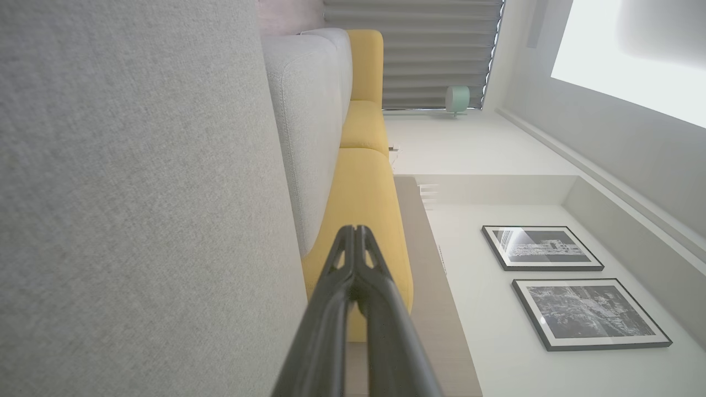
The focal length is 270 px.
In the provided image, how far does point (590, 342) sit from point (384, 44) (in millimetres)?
3472

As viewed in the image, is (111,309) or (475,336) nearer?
(111,309)

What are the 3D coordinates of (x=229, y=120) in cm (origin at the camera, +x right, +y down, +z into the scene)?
(-11.3, -8.2, 24.4)

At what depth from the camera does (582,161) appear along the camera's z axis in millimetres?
2211

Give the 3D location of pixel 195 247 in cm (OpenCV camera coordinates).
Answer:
(-11.6, 2.8, 19.7)

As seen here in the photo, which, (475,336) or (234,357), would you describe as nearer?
(234,357)

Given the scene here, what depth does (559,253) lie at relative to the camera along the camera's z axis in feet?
5.769

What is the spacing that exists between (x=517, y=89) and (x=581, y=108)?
3.472 feet

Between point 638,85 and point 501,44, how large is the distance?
1.828m

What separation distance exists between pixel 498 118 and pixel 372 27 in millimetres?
1942

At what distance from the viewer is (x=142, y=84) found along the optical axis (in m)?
0.149

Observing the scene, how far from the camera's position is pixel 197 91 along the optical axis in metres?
0.197

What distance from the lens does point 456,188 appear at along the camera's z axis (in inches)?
86.43

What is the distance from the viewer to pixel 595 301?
1.432m

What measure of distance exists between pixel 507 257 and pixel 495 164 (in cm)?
90.9

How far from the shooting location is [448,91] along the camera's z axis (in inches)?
132.77

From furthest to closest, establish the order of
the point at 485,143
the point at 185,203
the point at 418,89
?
the point at 418,89 → the point at 485,143 → the point at 185,203

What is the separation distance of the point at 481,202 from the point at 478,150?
0.570m

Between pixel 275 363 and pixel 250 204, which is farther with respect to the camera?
pixel 275 363

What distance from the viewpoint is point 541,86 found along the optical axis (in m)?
2.827

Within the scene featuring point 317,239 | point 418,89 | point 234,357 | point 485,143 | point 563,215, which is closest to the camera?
point 234,357

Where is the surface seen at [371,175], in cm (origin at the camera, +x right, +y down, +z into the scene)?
(9.8, -18.5, 142.0)

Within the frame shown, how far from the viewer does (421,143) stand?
8.684ft
